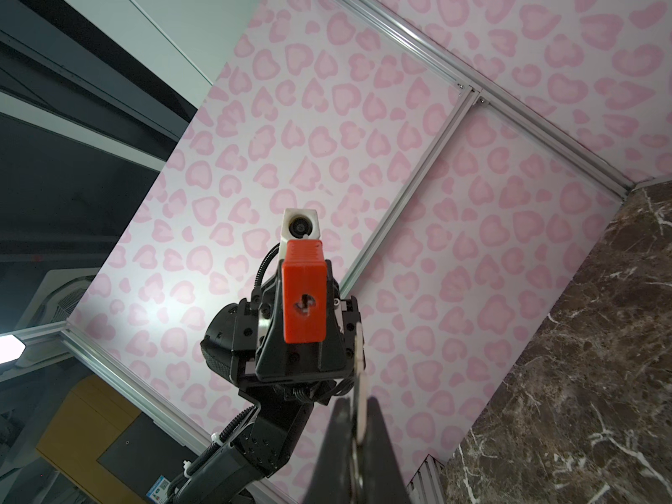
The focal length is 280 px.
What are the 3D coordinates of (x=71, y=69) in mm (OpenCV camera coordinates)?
(-1680, -1096, 1932)

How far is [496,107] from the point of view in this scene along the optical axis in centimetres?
62.5

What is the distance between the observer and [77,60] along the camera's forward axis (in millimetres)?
1930

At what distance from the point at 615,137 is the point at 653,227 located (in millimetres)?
187

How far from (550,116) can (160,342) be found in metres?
1.048

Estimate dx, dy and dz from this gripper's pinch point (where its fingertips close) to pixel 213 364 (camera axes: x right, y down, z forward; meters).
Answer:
(-0.130, 0.059, 0.208)

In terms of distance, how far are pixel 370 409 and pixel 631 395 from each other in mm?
475

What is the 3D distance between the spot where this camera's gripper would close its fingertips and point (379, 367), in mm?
643

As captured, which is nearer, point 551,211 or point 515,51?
point 515,51

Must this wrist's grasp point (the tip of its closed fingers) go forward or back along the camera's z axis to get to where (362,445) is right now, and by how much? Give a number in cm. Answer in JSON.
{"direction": "back", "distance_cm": 2.4}

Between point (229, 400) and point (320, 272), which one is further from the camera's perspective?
point (229, 400)

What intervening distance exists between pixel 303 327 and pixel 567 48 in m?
0.630

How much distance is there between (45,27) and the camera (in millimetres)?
1736

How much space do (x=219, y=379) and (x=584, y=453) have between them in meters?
0.730

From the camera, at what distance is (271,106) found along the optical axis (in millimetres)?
721

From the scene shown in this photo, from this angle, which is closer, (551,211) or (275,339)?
(275,339)

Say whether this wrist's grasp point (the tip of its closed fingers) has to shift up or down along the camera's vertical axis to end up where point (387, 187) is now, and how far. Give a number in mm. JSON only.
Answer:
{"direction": "up", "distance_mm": 197}

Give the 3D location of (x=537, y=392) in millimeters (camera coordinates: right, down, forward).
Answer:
(362, 236, 480)

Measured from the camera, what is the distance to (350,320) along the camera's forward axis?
0.786ft

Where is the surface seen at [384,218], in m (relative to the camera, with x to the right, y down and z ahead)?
(0.117, -0.072, 0.654)

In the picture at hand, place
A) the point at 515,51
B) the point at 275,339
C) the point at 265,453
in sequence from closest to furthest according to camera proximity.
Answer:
the point at 275,339 → the point at 265,453 → the point at 515,51

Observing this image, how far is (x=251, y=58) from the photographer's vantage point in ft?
2.383

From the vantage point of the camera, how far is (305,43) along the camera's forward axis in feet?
2.321

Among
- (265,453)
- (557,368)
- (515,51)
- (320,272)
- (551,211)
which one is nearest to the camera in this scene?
(320,272)

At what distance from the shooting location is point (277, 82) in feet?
2.357

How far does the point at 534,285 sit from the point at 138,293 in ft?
3.220

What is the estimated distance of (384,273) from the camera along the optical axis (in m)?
0.689
